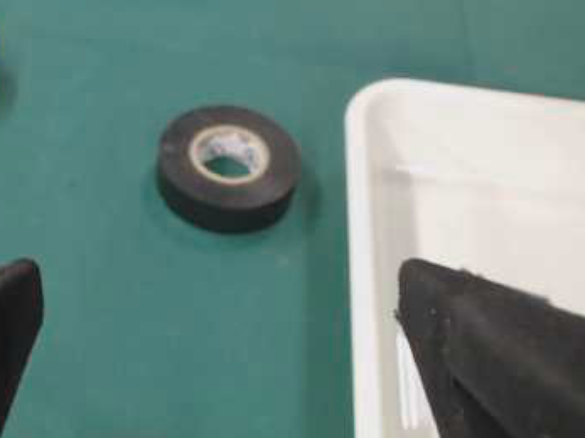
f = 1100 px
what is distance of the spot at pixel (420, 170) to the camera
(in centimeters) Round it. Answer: 53 centimeters
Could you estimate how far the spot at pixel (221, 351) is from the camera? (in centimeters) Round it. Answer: 44 centimeters
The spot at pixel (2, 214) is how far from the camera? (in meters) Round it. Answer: 0.47 meters
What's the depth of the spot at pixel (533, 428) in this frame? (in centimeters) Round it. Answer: 11 centimeters
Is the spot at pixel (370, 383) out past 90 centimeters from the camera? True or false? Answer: false
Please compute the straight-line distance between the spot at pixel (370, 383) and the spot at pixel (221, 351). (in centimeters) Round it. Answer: 7 centimeters
